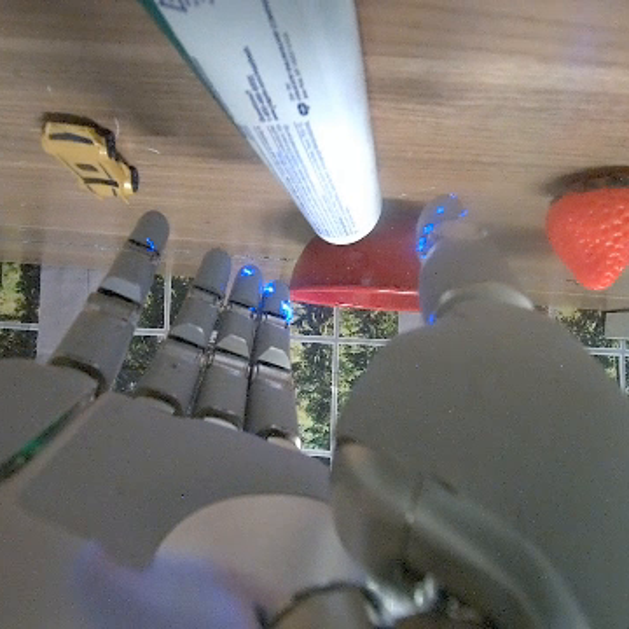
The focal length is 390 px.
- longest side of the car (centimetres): 5.6
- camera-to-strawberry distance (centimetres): 18.3
